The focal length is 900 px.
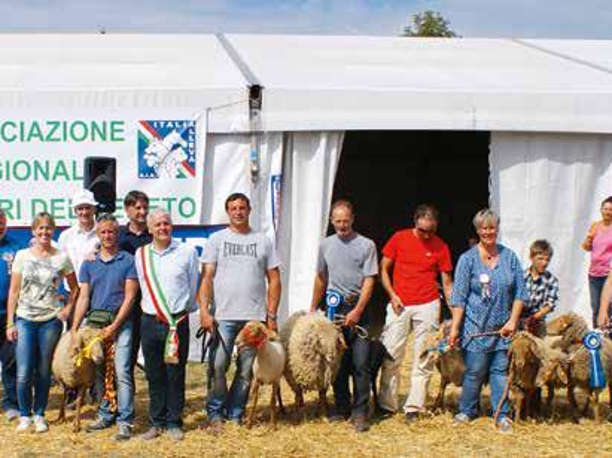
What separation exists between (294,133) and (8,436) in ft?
11.8

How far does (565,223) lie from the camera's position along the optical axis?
27.5 ft

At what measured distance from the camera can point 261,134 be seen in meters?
7.80

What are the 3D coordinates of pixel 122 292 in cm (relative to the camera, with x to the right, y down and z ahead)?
(-116, 40, 563)

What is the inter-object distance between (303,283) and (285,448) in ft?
8.61

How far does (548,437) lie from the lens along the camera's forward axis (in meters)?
5.94

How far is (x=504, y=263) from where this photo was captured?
5867 millimetres

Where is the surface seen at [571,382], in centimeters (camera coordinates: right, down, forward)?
(179, 104, 619)

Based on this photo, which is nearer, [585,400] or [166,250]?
[166,250]

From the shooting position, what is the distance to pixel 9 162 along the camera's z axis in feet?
24.9

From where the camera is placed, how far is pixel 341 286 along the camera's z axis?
592 cm

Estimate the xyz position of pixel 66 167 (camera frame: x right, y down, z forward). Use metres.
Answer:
(-2.07, -0.54, 7.66)

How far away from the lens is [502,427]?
6005 millimetres

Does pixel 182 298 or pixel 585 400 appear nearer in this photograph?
pixel 182 298

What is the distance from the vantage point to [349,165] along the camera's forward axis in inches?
546

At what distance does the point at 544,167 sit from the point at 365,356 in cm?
325

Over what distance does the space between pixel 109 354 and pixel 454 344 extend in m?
2.27

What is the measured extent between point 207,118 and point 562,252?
3.47 metres

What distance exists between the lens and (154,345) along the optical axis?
218 inches

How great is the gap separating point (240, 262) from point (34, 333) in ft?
4.64
